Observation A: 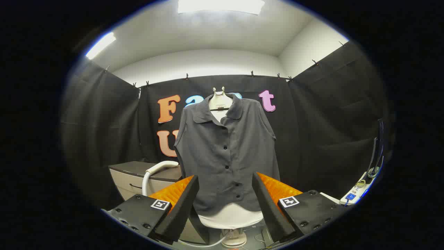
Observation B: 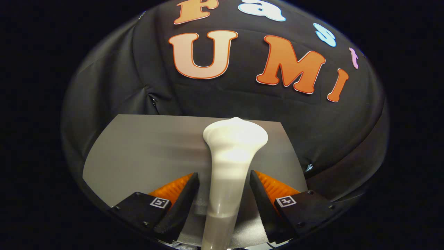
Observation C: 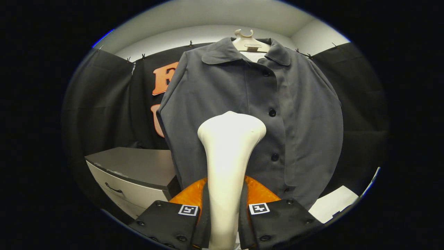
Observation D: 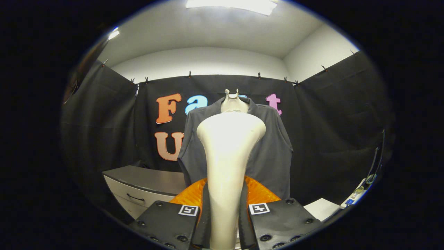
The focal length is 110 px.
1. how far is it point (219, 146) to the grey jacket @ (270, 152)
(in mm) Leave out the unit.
351
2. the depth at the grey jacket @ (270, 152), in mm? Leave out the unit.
411
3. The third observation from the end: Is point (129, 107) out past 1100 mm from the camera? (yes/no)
No
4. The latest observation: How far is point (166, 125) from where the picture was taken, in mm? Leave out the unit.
1048
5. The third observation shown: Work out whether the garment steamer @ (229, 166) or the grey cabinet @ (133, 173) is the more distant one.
grey cabinet
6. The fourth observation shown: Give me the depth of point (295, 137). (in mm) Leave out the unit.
1061
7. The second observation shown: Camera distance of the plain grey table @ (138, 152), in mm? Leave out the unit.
186
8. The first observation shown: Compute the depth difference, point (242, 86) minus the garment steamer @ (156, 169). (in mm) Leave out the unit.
708
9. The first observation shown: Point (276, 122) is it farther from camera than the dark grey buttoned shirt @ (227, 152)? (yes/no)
Yes
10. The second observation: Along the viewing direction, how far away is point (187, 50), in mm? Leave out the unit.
406
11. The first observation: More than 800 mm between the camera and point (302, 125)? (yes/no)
Yes
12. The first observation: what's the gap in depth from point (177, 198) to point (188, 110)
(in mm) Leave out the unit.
452
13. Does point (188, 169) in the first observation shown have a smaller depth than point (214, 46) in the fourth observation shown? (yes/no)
Yes
